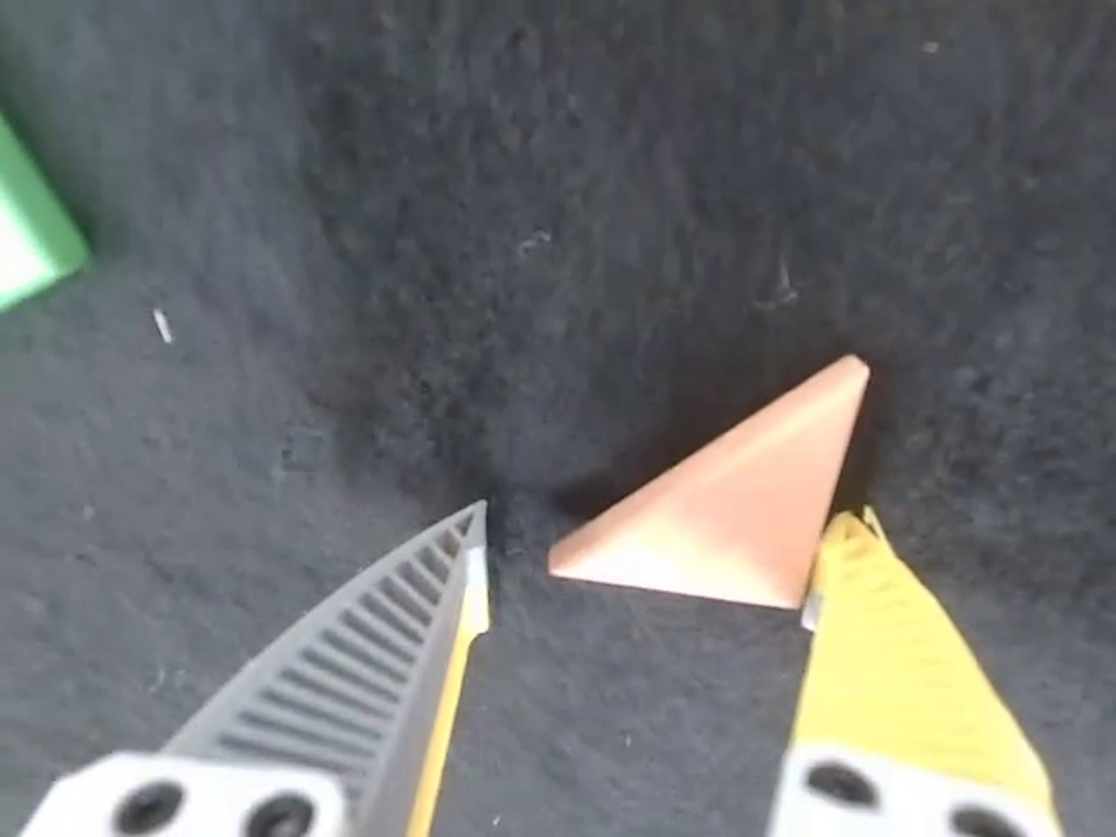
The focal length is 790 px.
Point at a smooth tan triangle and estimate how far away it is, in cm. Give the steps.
Location: (726, 527)
Endpoints: (698, 453), (798, 606)
Apparent size = √((798 - 698)² + (606 - 453)²) = 183 px
Real size ≈ 2.7 cm
Depth = focal length · real size / apparent size = 790 · 2.7 / 183 = 11.7 cm
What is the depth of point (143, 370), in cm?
11.2
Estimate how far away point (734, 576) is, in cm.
11.2
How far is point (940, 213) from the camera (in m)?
0.09
